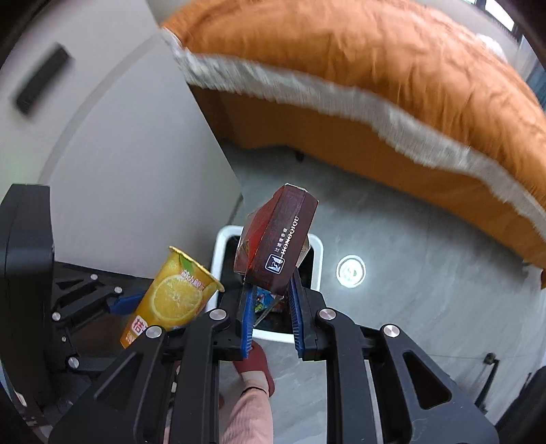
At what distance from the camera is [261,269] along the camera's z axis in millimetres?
98

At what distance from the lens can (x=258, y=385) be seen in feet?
1.581

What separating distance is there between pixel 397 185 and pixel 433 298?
448 millimetres

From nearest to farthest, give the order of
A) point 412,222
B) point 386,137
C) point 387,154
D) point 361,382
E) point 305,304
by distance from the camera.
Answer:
point 361,382
point 305,304
point 386,137
point 387,154
point 412,222

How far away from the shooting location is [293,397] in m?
0.535

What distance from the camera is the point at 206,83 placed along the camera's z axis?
1.321 ft

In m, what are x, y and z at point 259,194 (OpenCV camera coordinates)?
(-0.044, -0.110, 0.769)

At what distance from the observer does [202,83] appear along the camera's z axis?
1.324ft

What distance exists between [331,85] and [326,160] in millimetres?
310

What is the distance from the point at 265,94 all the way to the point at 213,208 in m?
0.320

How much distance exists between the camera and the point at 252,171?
31.54 inches

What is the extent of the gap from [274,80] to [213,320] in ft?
1.475

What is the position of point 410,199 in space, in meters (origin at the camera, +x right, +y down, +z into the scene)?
(0.546, -0.096, 0.691)

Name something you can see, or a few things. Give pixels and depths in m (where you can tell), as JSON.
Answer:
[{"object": "red rectangular carton", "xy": [278, 239], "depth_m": 0.101}, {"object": "white-rimmed rectangular trash bin", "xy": [317, 254], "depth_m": 0.387}, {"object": "orange cover", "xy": [392, 61]}, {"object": "grey tiled floor", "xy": [416, 310], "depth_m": 0.572}]

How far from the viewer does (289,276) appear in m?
0.099

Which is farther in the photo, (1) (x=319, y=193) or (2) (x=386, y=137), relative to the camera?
(1) (x=319, y=193)

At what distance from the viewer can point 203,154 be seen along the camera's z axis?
415 mm
